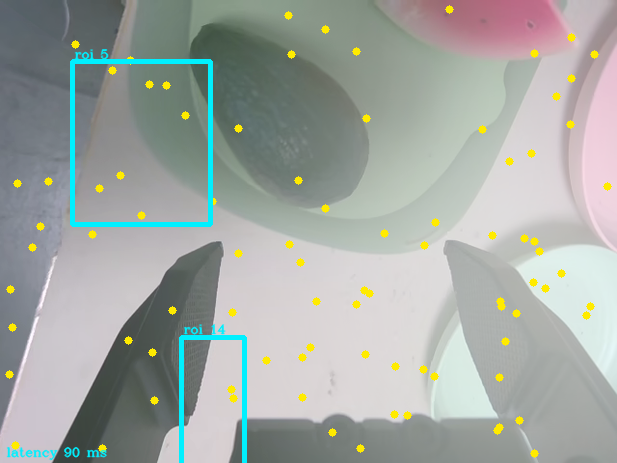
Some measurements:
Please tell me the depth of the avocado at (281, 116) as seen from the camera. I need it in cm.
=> 15.5
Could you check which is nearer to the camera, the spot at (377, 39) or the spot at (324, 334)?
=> spot at (377, 39)
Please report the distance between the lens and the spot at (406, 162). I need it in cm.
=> 23.6
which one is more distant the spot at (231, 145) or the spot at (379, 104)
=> spot at (379, 104)
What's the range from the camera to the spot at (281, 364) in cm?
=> 25.6
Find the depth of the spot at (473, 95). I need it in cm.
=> 23.5
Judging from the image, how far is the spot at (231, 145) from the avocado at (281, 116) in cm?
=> 3.0
